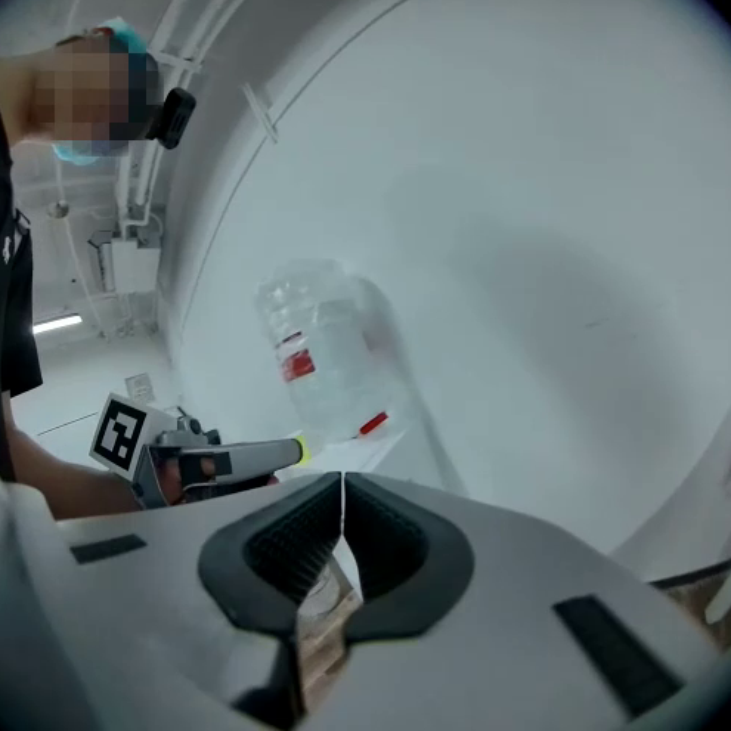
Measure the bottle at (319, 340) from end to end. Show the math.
True size: about 44.7 cm
Opposite edges: (291, 264), (354, 435)
Size in pixels = sqrt((354 - 291)^2 + (435 - 264)^2) = 182 px
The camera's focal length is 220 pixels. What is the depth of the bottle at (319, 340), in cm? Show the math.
Distance = focal length * true size / size in pixels = 220 * 44.7 / 182 = 54.0 cm
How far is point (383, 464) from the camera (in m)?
0.44
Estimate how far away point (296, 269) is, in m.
0.51
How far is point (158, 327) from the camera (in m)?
3.25
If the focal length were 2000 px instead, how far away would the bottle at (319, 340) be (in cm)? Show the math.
Distance = focal length * true size / size in pixels = 2000 * 44.7 / 182 = 491.2 cm
